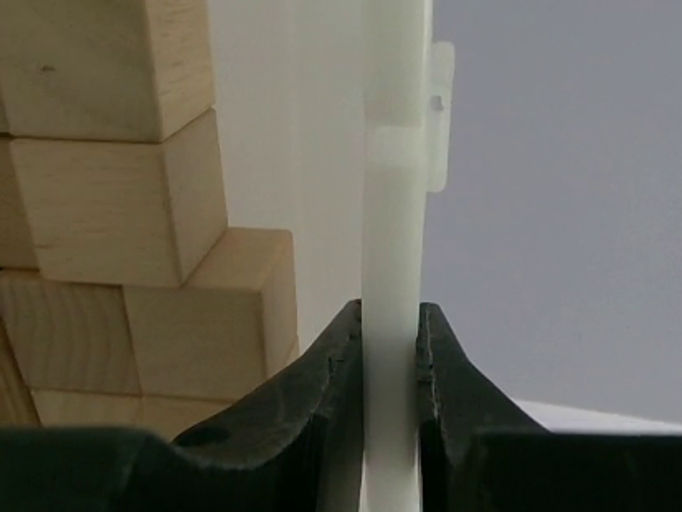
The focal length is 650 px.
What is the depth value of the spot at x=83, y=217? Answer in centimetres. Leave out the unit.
20.9
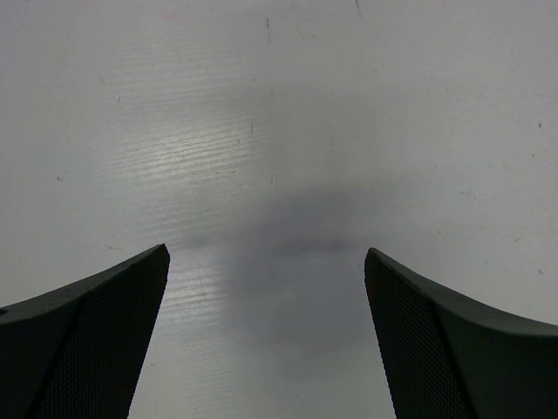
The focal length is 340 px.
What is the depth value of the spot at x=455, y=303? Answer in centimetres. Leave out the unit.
8.5
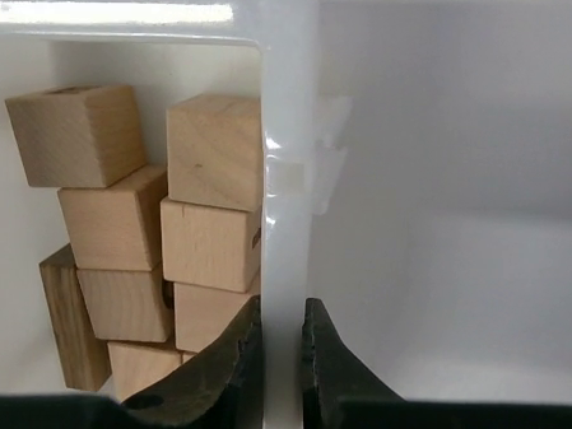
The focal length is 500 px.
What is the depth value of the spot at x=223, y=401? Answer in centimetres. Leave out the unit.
7.5
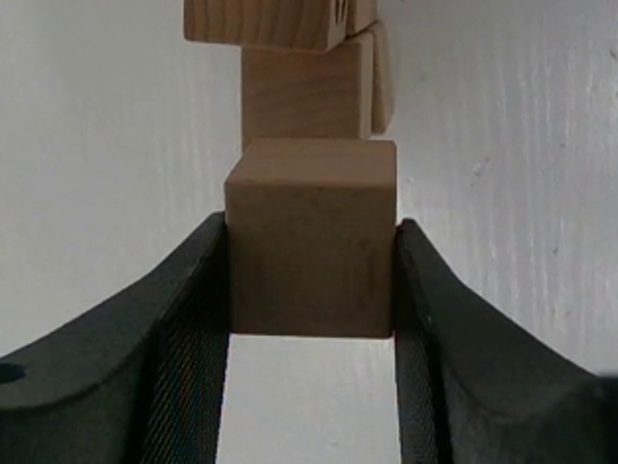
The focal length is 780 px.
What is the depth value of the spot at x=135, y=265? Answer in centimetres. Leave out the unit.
27.6
